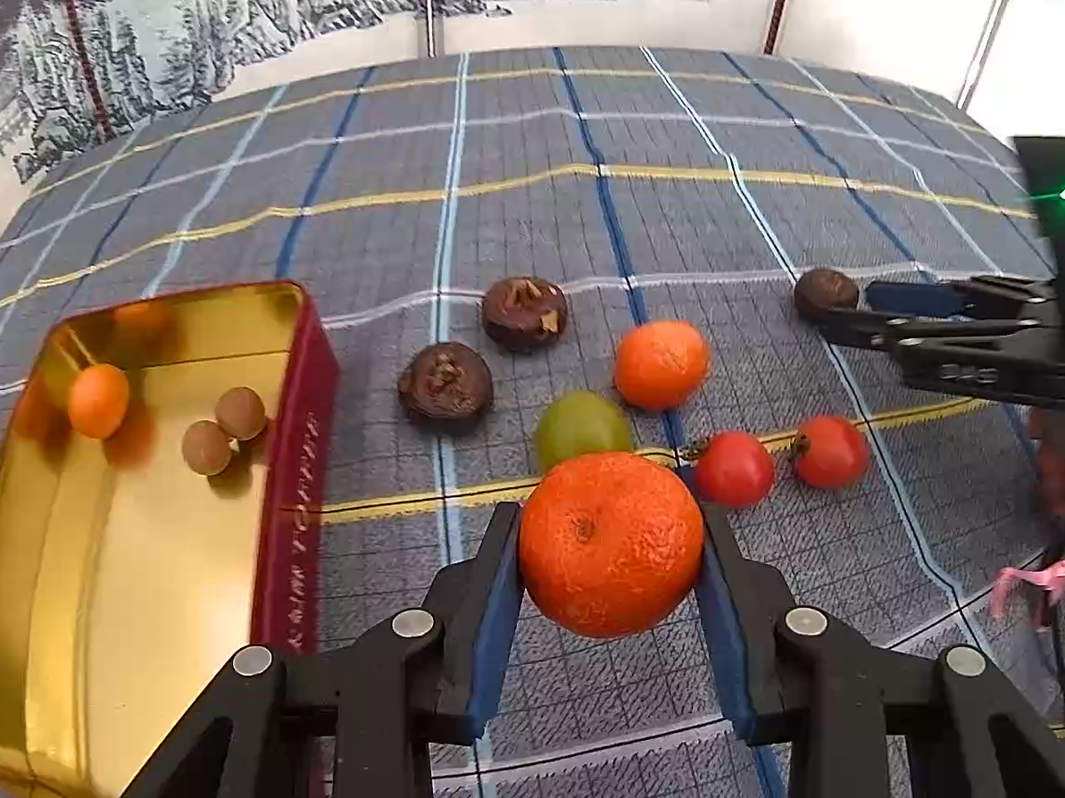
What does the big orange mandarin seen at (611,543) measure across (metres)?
0.03m
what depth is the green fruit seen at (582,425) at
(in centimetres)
20cm
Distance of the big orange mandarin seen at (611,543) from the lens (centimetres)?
9cm
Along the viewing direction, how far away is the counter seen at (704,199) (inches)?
14in
